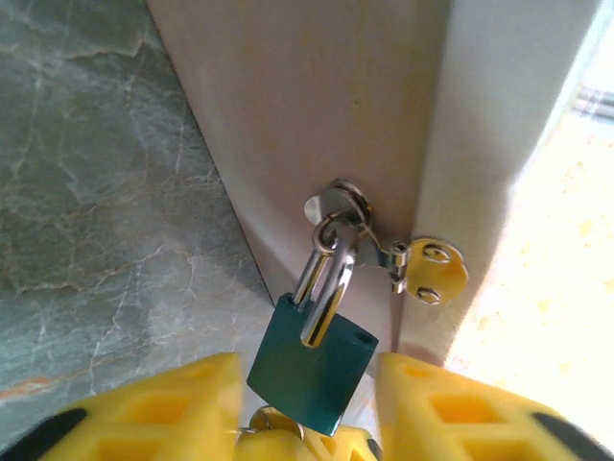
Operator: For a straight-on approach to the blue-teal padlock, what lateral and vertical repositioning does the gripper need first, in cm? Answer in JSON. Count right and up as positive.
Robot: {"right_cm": 0.2, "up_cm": 0.7}
